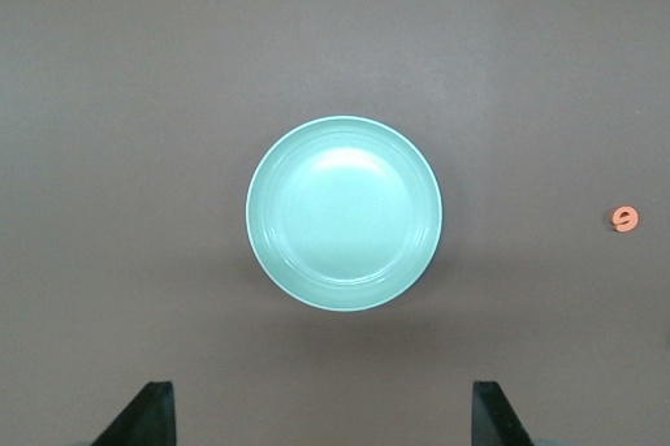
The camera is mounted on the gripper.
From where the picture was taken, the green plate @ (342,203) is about 52.8 cm away.
